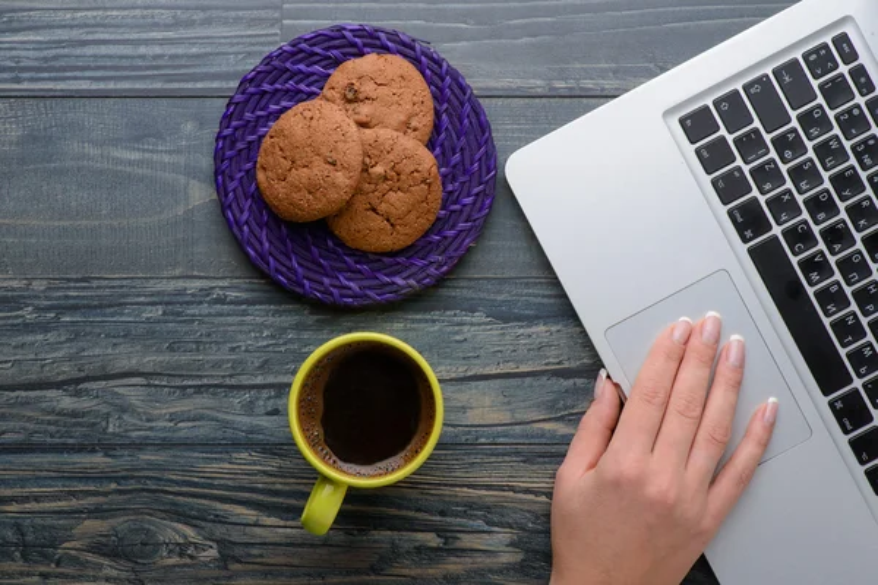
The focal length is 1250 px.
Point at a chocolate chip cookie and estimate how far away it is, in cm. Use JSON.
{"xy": [389, 195], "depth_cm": 69.7}
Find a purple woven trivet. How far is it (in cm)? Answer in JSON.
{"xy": [313, 242], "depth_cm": 71.8}
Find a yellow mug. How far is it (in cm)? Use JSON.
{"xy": [335, 476], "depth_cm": 65.9}
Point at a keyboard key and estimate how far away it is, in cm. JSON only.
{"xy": [801, 316], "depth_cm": 68.4}
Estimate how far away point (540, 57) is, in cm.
74.0
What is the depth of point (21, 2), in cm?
74.0
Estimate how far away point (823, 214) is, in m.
0.681
